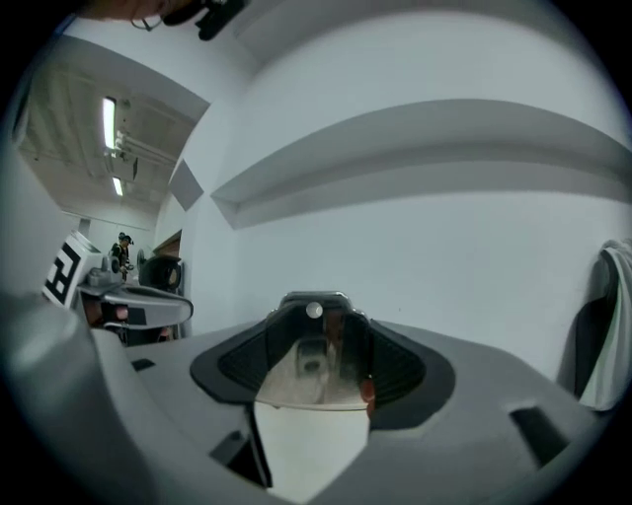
### Which object, the surface at (317, 209) or the surface at (443, 244), has more distance to the camera?
the surface at (317, 209)

### For this image, determine the depth of the surface at (381, 193). Use centimetres. Spell it out.
forty centimetres

### Can you tell if the surface at (418, 270) is more than 49 centimetres away from the camera?
no

### Camera distance of the surface at (190, 203)? Use centimetres. Spell it out.
seventy-two centimetres

### Please report the distance between the lens and the surface at (265, 118). Use centimetres. Spell it out.
forty-eight centimetres

### Find the distance between the surface at (242, 134) and the surface at (418, 270). Use centimetres. Spell it out.
eighty-nine centimetres

